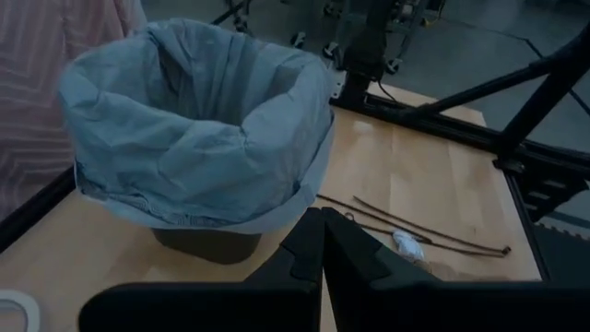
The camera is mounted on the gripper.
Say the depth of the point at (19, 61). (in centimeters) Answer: 88.9
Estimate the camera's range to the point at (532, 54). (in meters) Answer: 3.563
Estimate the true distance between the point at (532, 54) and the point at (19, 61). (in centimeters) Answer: 466.0
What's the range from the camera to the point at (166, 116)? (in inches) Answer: 8.4
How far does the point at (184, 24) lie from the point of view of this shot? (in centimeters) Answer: 32.7
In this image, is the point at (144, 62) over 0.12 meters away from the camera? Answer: Yes
